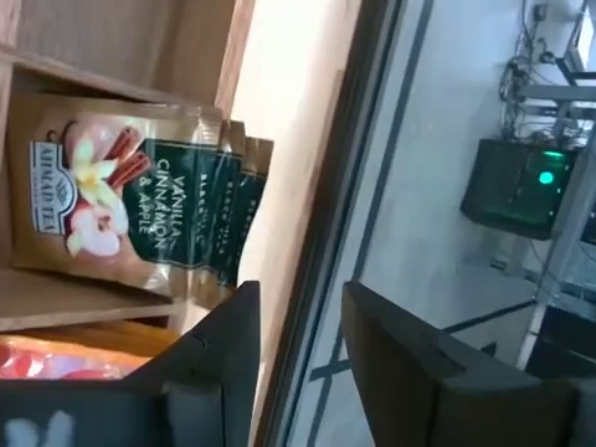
Question: Camera-to-pixel [209, 324] range?
Answer: 7.7 centimeters

Question: Compare the depth of pixel [494, 143] and pixel [11, 275]. Which is farther?
Answer: Pixel [494, 143]

Question: which of pixel [308, 98] and pixel [128, 219] does the camera see from farther away
Answer: Pixel [308, 98]

Question: How far away from the viewer does pixel [232, 30] sit?
Answer: 14.0 centimeters

Question: From where this photo was taken, how far away is pixel [21, 219]?
Answer: 13.5 centimeters

Question: Estimate the true distance between pixel [308, 98] and pixel [128, 219].
Answer: 15.0 centimeters

